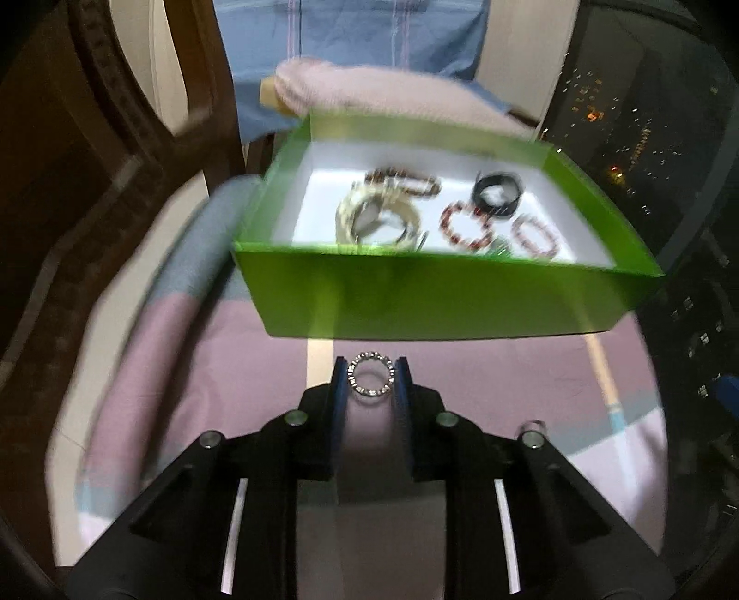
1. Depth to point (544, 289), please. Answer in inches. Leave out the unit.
5.1
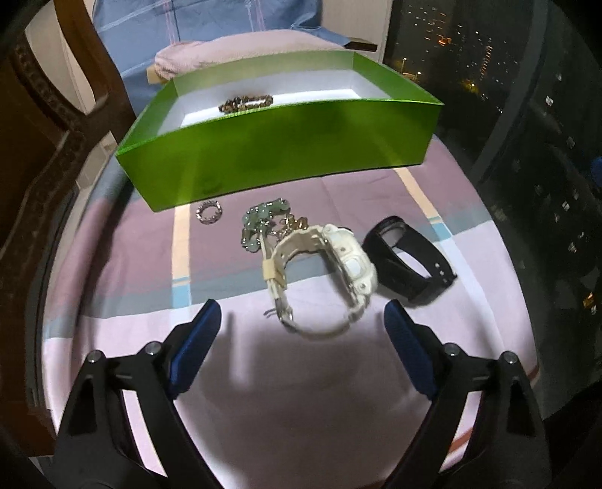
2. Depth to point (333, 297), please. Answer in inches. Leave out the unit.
5.6
